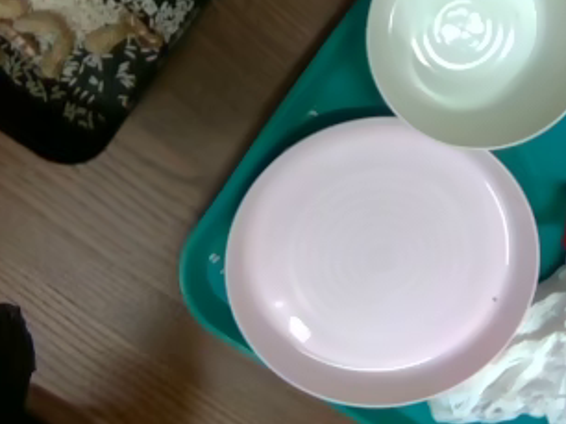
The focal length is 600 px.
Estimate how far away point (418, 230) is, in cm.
36.7
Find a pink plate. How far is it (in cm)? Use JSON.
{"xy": [383, 245], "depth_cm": 36.9}
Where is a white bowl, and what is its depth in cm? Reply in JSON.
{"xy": [487, 6], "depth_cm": 33.0}
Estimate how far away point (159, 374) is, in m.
0.391
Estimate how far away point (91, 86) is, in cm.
34.3
